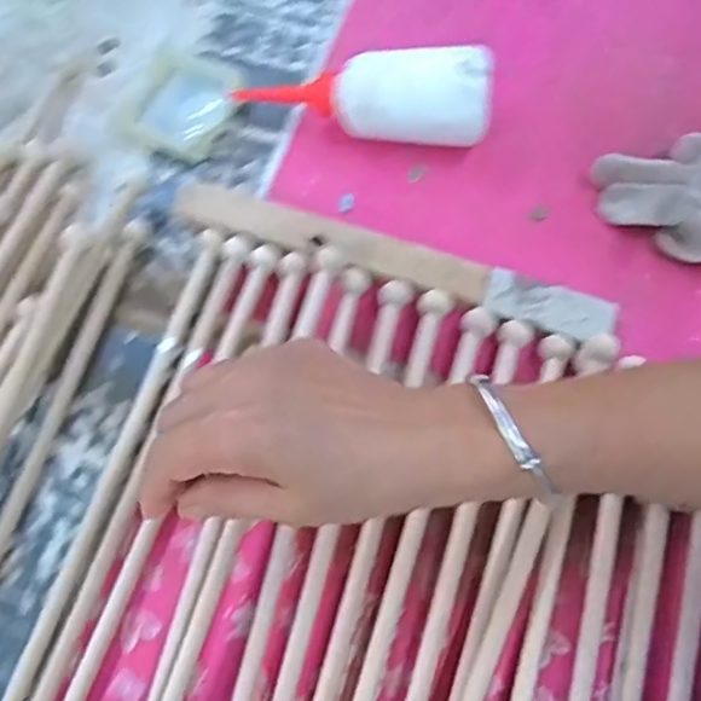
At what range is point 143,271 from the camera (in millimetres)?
474

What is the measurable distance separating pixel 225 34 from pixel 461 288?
281mm

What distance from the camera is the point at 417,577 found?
39.6cm

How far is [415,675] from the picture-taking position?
38.3 cm

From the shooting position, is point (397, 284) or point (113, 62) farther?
point (113, 62)

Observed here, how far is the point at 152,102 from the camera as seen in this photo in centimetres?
52.1

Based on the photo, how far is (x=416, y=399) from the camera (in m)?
0.306

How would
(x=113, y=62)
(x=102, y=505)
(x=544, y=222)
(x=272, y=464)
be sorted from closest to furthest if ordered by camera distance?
1. (x=272, y=464)
2. (x=102, y=505)
3. (x=544, y=222)
4. (x=113, y=62)

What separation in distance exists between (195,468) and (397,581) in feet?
0.518

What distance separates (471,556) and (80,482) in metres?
0.236

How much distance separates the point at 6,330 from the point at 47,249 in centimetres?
6.0

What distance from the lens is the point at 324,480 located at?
283mm

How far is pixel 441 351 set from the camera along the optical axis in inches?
17.00

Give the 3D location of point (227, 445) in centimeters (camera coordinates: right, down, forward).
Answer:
(-5.0, 3.8, 28.4)

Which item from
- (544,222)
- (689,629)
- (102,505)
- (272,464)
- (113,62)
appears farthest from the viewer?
(113,62)

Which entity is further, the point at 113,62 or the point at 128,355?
the point at 113,62

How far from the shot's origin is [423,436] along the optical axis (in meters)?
0.289

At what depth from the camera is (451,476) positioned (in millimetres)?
287

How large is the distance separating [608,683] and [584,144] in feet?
1.154

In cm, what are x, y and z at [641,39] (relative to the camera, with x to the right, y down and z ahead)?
(21.7, -23.3, 52.6)

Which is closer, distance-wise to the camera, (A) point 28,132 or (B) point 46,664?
(B) point 46,664

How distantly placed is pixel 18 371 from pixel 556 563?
1.117 ft

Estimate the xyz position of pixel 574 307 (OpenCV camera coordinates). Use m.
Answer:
(0.140, -0.027, 0.440)
